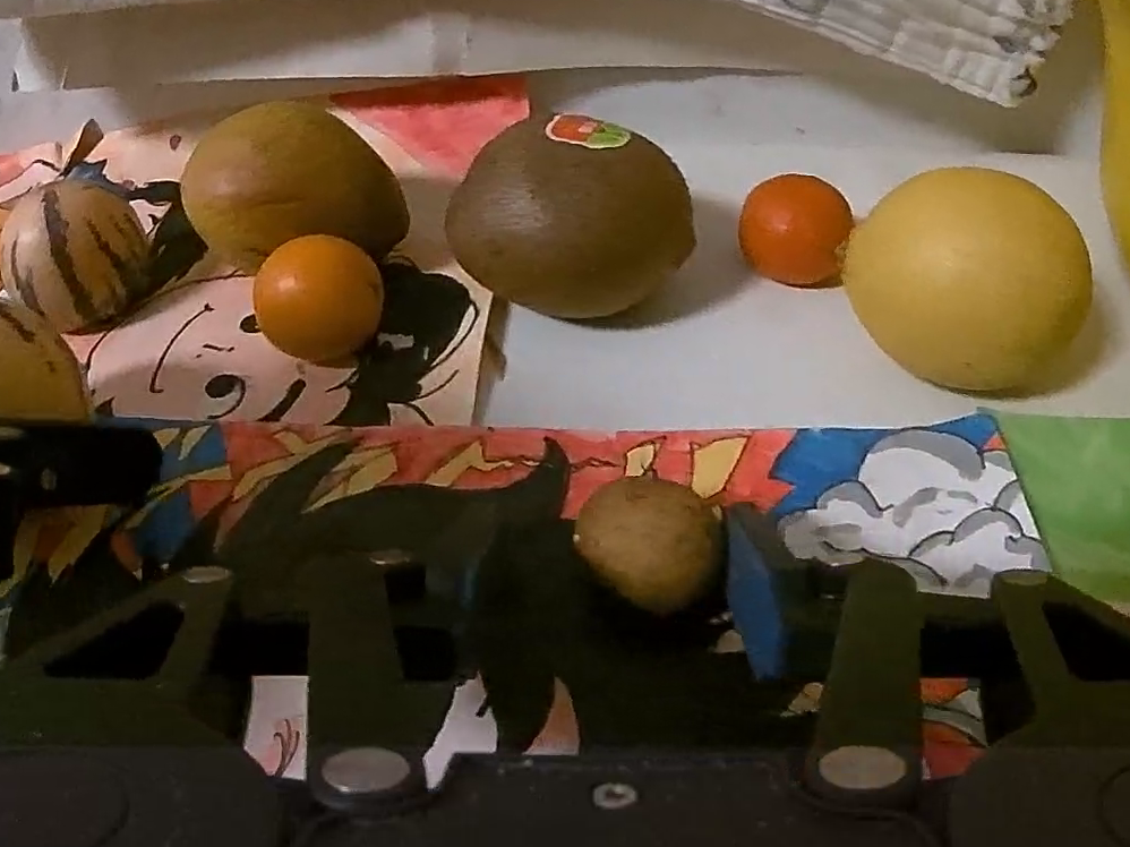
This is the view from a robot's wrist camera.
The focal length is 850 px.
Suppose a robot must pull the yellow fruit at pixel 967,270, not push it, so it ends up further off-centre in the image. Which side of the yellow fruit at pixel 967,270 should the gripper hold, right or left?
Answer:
Right
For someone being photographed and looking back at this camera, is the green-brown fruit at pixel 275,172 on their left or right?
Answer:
Right
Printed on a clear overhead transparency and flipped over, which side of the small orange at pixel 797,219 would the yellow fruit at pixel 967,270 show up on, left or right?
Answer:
Left
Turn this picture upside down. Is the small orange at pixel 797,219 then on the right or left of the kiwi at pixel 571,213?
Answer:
Left
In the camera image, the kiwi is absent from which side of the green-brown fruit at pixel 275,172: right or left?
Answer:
Left
